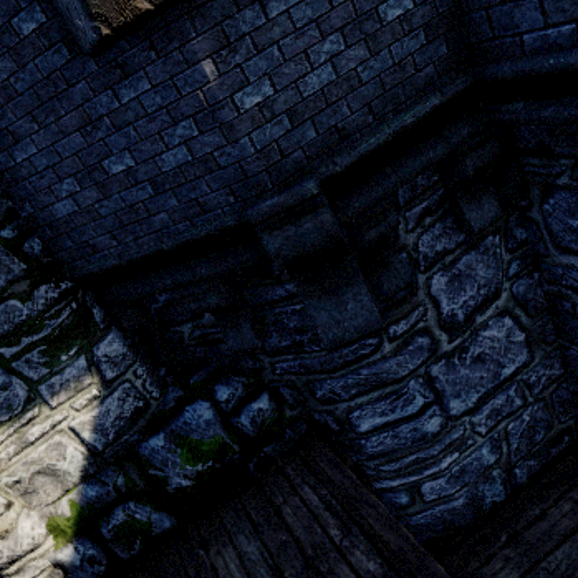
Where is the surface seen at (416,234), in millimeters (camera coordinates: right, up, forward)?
(1049, 453, 4578)

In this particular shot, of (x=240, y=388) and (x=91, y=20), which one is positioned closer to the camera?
(x=91, y=20)

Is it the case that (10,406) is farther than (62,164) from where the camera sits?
Yes

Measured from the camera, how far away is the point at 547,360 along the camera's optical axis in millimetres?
5713

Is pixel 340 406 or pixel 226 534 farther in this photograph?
pixel 340 406

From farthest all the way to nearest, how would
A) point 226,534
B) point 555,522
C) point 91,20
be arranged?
point 555,522
point 226,534
point 91,20

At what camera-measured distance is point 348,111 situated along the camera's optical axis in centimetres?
347

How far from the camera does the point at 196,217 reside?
363 cm

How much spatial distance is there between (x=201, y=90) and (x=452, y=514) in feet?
16.5

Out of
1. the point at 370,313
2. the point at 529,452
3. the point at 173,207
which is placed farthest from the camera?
the point at 529,452

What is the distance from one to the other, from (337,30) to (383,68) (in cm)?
40

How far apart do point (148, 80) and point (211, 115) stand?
1.41 feet

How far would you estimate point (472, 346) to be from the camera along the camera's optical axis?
5205mm

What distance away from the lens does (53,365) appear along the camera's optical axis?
14.1 ft

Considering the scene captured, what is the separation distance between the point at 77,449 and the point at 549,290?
4671 mm

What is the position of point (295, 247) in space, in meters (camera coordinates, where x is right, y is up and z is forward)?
(0.03, 0.26, 3.47)

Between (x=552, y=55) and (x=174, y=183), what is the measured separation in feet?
7.77

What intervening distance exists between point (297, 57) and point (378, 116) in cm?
69

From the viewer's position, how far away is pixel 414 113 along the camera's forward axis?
11.9 ft

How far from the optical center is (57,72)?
3264 mm

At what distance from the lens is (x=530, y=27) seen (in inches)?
128

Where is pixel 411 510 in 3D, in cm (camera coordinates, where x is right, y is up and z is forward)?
(128, -237, 572)

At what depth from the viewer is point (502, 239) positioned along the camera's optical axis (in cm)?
501
